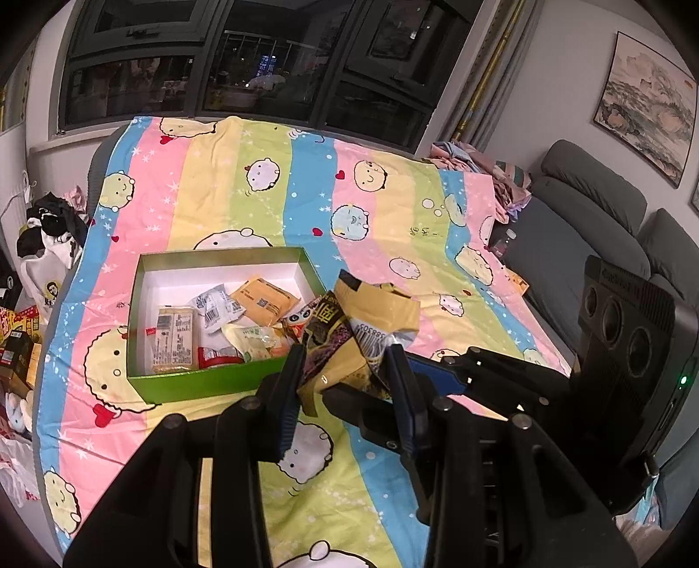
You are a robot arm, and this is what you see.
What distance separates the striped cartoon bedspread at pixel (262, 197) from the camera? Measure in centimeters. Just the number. 53.8
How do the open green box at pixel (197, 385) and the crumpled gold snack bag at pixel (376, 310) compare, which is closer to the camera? crumpled gold snack bag
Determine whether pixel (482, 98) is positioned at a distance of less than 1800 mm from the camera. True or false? true
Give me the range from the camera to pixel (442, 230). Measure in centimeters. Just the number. 74.7
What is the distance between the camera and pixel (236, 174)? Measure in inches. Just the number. 19.4
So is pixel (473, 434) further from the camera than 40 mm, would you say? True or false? true
